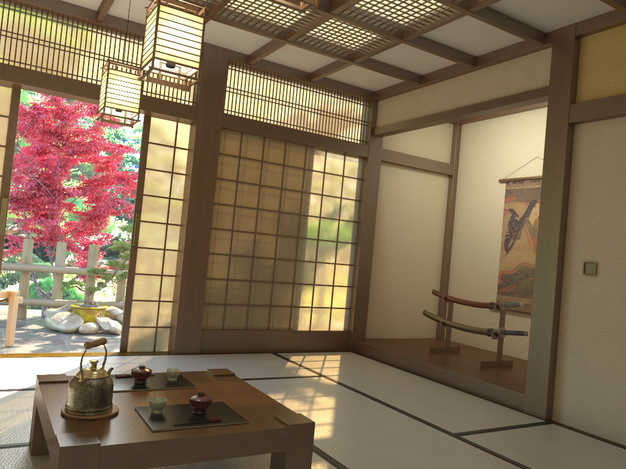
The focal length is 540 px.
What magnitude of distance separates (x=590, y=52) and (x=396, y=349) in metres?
3.33

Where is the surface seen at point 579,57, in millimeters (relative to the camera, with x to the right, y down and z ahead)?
(2034, -1354, 4133)

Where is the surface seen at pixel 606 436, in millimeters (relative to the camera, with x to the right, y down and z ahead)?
(1996, 1380, 3692)

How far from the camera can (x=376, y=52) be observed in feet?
15.8

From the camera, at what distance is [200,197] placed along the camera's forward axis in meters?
5.20

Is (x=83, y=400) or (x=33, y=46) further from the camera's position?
(x=33, y=46)

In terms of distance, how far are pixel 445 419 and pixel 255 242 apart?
267 cm

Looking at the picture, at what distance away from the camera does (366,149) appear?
6.21 meters

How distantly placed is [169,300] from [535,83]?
3.82 m

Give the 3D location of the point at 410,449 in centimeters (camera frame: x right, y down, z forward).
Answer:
(56, 123, 310)

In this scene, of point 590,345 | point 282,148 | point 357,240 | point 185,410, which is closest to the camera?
point 185,410

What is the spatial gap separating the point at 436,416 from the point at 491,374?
4.17 ft

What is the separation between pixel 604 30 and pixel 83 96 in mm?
4181

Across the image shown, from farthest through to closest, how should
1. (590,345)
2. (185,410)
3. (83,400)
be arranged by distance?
(590,345), (185,410), (83,400)

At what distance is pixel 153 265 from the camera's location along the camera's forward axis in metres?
5.19

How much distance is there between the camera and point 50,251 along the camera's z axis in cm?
805

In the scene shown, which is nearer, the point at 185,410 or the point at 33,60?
the point at 185,410

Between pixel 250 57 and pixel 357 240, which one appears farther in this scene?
pixel 357 240

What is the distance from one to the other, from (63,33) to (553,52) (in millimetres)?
4057

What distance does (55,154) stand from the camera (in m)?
7.16

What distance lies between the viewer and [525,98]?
14.7 ft

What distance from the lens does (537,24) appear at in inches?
165

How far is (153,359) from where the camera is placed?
189 inches
